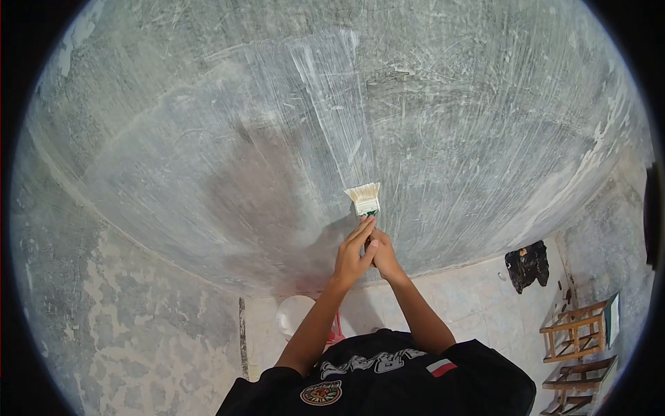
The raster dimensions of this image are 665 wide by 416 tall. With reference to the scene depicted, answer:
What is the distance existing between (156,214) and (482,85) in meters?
0.92

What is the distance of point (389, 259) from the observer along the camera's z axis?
46.9cm

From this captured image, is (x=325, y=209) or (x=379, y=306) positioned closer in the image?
(x=325, y=209)

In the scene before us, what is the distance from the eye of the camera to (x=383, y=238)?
0.50 metres

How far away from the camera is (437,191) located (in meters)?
0.56

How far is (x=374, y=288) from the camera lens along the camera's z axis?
1.43 meters

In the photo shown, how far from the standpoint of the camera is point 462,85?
0.28 meters

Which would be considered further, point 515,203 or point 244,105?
point 515,203

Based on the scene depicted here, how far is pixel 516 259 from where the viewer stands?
1.33 meters

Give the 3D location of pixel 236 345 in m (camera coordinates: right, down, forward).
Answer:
(-0.710, 0.923, 1.188)

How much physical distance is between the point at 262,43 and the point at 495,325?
75.73 inches

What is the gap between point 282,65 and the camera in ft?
0.82

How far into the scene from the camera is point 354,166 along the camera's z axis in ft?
1.50

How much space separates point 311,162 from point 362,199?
0.18 metres

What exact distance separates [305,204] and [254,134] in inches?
9.66

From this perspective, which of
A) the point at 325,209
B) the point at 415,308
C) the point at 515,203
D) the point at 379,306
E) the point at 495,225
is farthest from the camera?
the point at 379,306

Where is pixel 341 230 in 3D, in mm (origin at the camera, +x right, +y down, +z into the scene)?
(16, 47, 700)

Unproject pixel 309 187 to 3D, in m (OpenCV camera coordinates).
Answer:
(-0.063, -0.068, 0.499)

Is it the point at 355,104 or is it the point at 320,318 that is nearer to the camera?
the point at 355,104

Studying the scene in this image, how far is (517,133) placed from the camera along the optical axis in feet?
1.20

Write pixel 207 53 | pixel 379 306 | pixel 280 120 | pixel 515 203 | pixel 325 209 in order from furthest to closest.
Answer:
pixel 379 306
pixel 515 203
pixel 325 209
pixel 280 120
pixel 207 53

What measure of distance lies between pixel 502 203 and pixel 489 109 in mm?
503

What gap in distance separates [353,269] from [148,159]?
55.2cm
